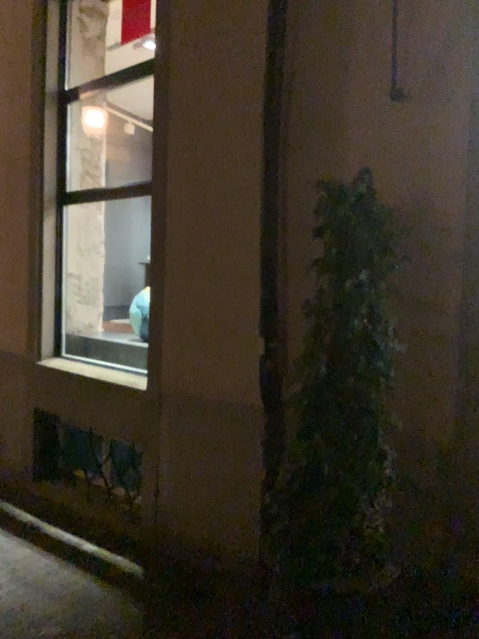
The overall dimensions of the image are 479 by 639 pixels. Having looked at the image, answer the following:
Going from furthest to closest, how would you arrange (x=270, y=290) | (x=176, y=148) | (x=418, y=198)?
(x=176, y=148) → (x=270, y=290) → (x=418, y=198)

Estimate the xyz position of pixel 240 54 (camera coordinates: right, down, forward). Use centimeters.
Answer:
(1, -153, 340)

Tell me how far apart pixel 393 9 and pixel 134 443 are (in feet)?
9.91

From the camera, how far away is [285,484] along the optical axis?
2.65 metres

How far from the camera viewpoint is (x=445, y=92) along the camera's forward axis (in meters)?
2.69

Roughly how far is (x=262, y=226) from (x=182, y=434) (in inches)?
55.2

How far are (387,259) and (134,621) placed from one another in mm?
2203

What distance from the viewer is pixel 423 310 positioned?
2.82 meters

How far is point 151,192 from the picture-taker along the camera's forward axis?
12.8 feet

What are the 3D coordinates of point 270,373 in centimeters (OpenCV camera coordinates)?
(17, 30, 330)

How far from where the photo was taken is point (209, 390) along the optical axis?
3.62 metres

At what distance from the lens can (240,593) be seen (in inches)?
130

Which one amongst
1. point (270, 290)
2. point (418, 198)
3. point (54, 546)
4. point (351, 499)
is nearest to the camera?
point (351, 499)

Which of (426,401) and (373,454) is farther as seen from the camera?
(426,401)

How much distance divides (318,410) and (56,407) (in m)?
2.84

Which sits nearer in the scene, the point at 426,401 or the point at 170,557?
the point at 426,401

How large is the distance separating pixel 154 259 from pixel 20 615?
84.1 inches

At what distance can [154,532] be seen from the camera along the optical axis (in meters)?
3.99

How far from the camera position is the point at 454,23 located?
2.66 meters

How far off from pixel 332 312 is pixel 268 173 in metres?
1.11

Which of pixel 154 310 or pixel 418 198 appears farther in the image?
pixel 154 310

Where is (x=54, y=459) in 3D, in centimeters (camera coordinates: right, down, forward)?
(-150, 114, 488)

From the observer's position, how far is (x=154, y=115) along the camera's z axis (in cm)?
384
